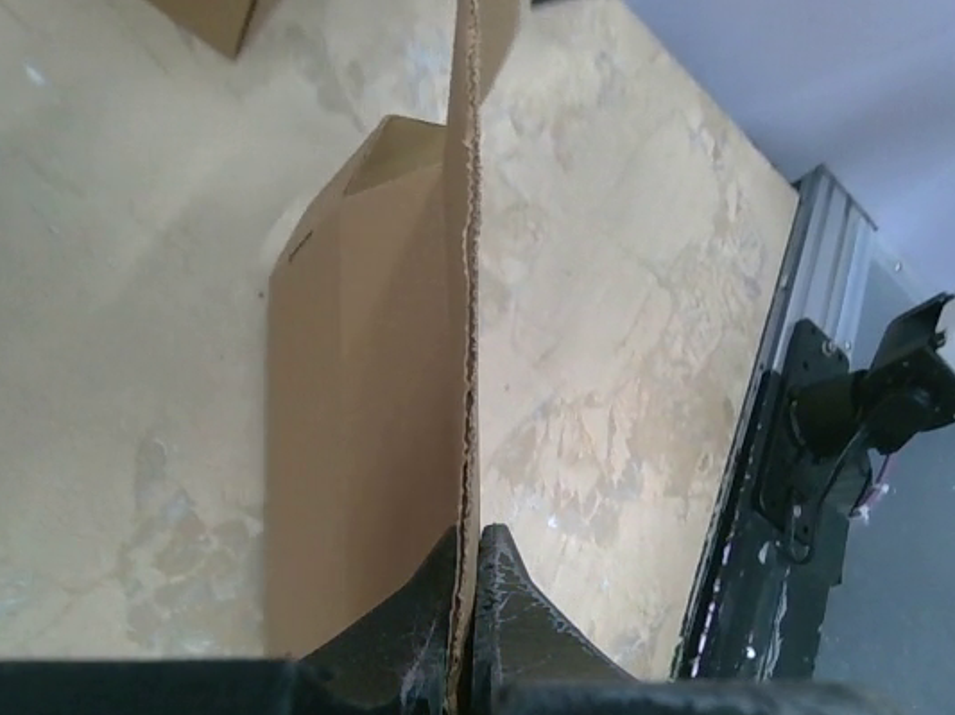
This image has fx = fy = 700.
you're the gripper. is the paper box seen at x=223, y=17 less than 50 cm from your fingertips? yep
